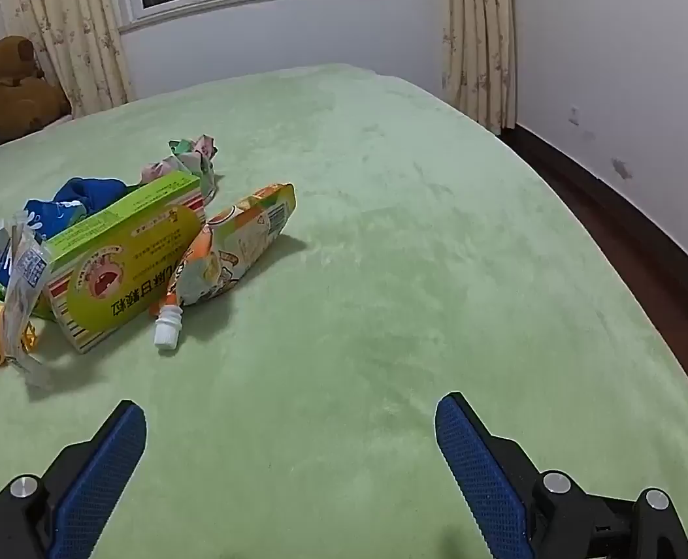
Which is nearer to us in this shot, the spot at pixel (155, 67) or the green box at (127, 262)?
The green box at (127, 262) is the nearer one.
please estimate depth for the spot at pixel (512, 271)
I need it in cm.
Estimated at 29.2 cm.
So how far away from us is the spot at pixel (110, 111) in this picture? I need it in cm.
Maybe 138.3 cm.
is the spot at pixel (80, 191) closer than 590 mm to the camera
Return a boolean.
True
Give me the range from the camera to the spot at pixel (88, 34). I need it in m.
1.622 m from the camera.
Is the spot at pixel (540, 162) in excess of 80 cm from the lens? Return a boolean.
True
